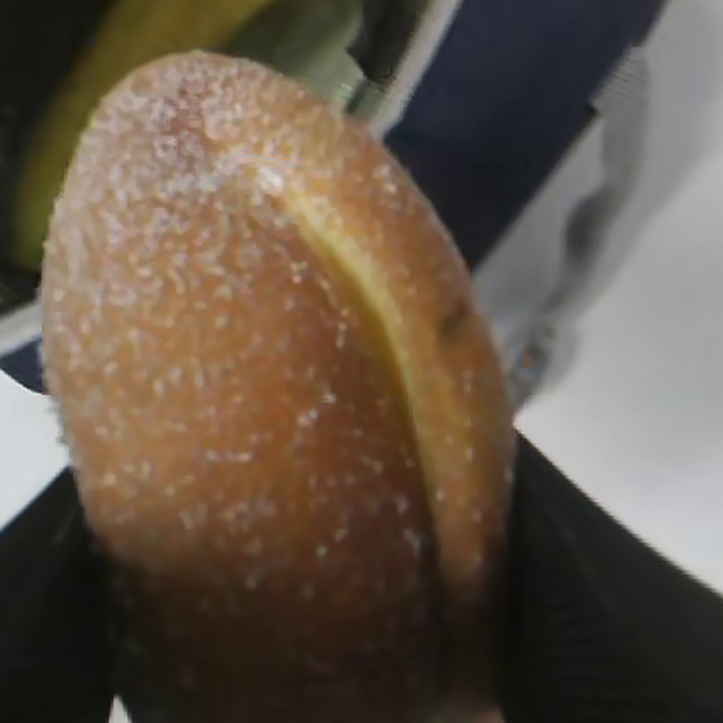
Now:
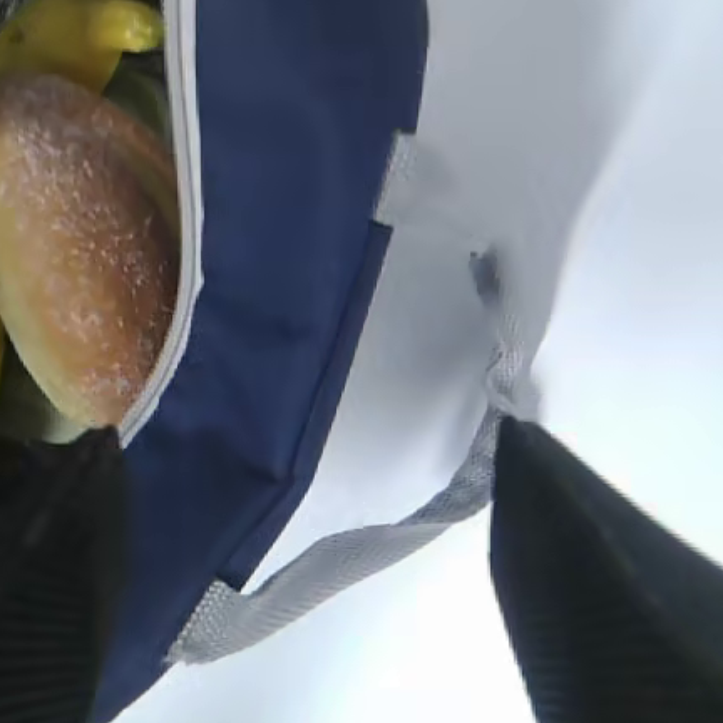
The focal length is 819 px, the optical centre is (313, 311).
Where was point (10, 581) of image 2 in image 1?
on the gripper
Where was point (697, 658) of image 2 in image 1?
on the gripper
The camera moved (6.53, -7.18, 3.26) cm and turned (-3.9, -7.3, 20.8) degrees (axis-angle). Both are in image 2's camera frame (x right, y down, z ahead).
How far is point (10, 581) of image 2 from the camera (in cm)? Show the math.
Match in image 1: it moves with the camera, so can't triangulate
Depth by eye ≈ 8.0 cm
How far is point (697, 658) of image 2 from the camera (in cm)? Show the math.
Match in image 1: it moves with the camera, so can't triangulate
Depth by eye ≈ 6.6 cm
